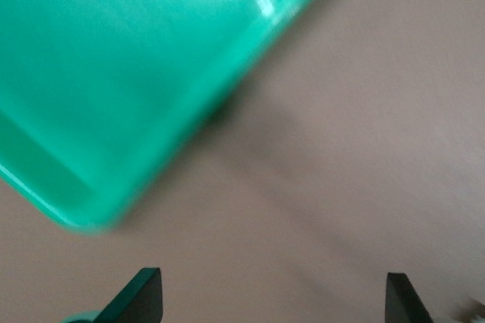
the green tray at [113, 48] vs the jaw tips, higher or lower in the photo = higher
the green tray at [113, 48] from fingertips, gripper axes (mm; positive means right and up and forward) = [-108, 120, 87]
